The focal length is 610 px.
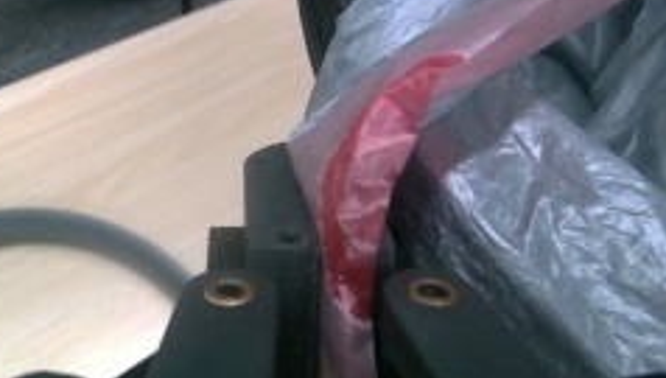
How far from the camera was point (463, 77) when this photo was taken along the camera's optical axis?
0.287 feet

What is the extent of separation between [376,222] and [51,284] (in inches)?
11.86

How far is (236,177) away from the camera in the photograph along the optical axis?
39.2 cm

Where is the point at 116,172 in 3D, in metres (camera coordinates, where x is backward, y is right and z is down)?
(-0.373, -0.139, -0.011)

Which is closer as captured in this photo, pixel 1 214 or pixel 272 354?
pixel 272 354

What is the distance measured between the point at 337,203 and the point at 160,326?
0.912 feet

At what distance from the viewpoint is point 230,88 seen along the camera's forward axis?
1.407 ft

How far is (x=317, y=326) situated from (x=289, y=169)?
0.098 ft

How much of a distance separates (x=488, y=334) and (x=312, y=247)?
0.025 meters

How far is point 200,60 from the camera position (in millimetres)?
436

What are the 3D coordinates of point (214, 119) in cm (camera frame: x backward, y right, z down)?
(-41.1, -8.3, -4.8)

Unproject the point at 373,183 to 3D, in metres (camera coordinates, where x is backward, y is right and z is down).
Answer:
(-0.082, 0.005, -0.001)

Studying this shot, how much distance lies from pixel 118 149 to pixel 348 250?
0.335m

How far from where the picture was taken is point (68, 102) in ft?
1.284

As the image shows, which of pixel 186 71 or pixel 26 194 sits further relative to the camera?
pixel 186 71

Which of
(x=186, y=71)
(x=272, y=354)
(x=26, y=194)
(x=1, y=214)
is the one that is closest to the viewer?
(x=272, y=354)

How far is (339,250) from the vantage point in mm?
81

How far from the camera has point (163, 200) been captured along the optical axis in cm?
37.1

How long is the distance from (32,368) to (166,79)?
0.696 ft

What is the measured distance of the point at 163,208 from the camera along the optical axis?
0.368 metres

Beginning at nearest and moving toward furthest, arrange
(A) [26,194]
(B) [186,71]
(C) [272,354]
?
(C) [272,354], (A) [26,194], (B) [186,71]

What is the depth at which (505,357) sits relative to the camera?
2.56 inches
